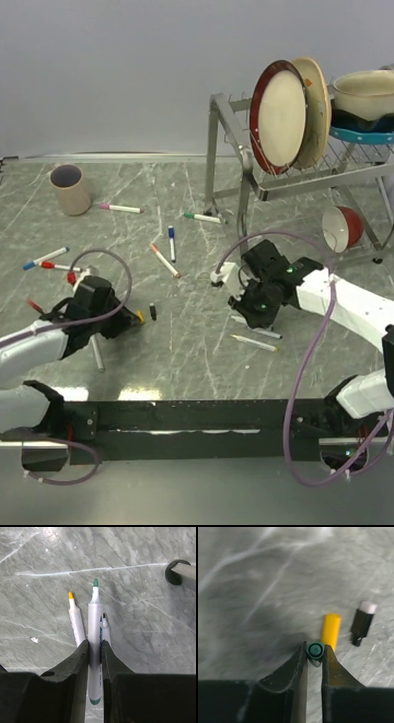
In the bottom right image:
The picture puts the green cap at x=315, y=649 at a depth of 5 inches.
